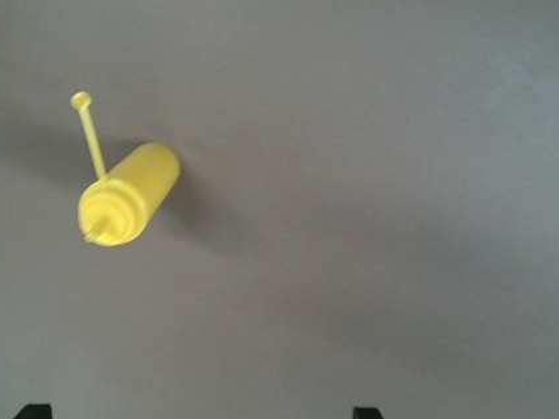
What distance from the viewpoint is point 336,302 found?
52.1 centimetres

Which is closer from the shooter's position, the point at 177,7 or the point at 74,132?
the point at 177,7

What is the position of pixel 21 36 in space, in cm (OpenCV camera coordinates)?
(-22.8, -15.4, 44.0)

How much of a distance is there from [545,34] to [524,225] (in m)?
0.17

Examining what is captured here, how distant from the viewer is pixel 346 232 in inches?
19.60

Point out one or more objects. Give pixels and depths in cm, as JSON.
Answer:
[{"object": "yellow bottle", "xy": [125, 194], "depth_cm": 34.1}]

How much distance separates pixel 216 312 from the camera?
52.5 centimetres

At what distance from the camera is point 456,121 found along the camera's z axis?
1.538 feet

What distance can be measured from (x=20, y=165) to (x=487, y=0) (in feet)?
1.45

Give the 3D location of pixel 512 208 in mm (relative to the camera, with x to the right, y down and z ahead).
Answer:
(217, 0, 494)

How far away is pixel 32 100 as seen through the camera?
45.7 centimetres

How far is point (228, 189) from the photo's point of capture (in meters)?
0.48

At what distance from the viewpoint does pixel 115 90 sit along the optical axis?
1.495 ft

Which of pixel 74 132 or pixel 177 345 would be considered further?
pixel 177 345

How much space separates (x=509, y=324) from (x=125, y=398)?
0.42 meters

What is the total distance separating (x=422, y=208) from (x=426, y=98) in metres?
0.10

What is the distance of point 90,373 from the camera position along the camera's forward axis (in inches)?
21.62

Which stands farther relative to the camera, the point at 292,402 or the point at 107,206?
the point at 292,402
